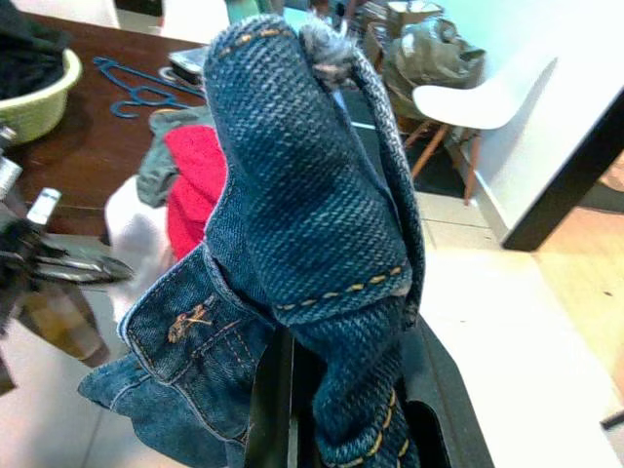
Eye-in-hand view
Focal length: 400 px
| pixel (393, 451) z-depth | 6 cm |
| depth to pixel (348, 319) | 6 cm |
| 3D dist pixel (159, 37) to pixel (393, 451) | 112 cm |
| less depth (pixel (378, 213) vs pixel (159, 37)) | pixel (378, 213) |
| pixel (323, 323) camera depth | 6 cm |
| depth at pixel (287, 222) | 6 cm |
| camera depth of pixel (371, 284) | 6 cm |
